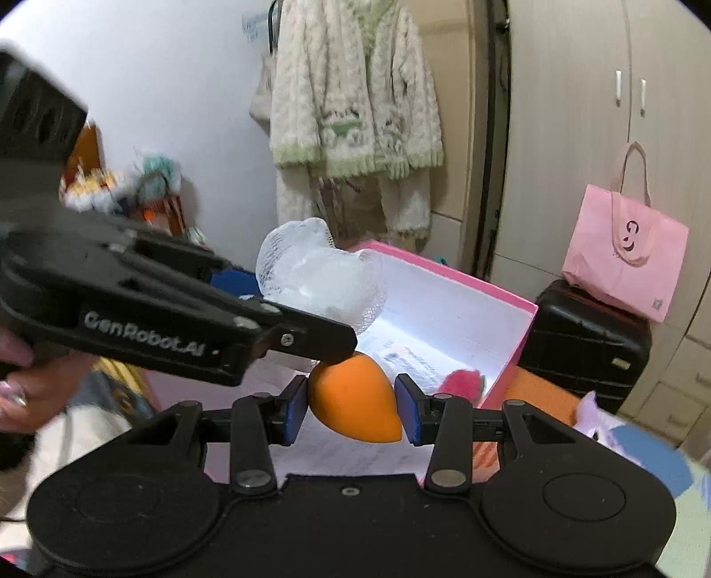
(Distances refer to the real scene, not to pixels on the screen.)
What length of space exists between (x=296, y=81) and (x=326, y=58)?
0.372 feet

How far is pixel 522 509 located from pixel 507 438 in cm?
3.6

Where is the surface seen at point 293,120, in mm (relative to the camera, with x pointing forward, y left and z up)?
(734, 142, 476)

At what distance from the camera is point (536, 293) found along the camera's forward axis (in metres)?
0.921

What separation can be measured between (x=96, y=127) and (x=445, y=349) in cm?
134.7

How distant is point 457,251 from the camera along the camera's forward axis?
119.7 cm

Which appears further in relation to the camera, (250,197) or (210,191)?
(250,197)

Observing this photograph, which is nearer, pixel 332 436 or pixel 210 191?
pixel 332 436

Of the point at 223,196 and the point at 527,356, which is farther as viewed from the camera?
the point at 223,196

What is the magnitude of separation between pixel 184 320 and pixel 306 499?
2.14 inches

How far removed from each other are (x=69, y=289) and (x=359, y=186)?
1349mm

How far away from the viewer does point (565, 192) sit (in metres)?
0.729

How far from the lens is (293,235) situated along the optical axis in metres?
0.156

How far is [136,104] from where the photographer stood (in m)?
0.878

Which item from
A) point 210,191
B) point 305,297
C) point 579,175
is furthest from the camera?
point 210,191

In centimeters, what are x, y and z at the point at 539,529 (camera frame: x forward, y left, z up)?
(3.7, -3.0, -3.4)

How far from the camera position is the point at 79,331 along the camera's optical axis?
0.064 m

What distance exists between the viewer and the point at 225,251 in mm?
1433

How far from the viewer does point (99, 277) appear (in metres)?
0.069

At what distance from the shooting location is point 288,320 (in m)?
0.120

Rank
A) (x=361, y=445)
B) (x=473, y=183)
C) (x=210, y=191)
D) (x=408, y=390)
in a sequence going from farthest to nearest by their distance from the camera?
(x=210, y=191), (x=473, y=183), (x=361, y=445), (x=408, y=390)

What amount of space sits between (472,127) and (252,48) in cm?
96.1

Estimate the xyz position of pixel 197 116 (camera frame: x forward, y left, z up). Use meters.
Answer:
(1.067, 0.609, 0.772)
